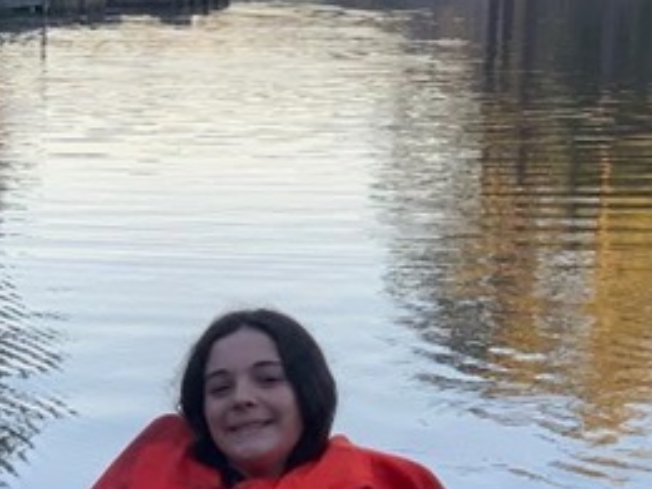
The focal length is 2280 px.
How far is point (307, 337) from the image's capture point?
3.98m

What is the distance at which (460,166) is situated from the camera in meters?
17.4

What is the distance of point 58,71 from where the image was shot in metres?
27.7

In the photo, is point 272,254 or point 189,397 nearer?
point 189,397

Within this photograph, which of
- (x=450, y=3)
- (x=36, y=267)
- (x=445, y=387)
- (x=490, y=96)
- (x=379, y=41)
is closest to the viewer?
(x=445, y=387)

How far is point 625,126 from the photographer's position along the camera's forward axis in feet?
68.0

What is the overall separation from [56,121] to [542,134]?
4.38 metres

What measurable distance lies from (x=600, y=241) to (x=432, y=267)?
1.42 m

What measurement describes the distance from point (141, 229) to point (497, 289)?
2687 millimetres

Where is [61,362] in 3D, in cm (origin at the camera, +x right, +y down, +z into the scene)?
(-112, 50, 961)

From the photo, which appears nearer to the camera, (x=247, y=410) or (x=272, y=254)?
(x=247, y=410)

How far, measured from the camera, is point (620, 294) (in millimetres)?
11378

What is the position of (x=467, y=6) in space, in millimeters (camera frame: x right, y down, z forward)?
(3070, -5163, 49584)

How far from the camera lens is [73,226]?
13.6m

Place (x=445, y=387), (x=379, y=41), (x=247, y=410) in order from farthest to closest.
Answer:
1. (x=379, y=41)
2. (x=445, y=387)
3. (x=247, y=410)

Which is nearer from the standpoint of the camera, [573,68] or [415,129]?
[415,129]

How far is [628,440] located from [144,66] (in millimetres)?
20822

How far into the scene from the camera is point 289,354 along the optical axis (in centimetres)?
395

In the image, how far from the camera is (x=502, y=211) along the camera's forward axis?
1469 centimetres

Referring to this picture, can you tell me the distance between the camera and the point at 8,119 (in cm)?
2089

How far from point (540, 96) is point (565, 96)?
266mm

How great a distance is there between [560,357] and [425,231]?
3.90m

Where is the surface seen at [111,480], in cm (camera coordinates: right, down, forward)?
(-37, 41, 392)
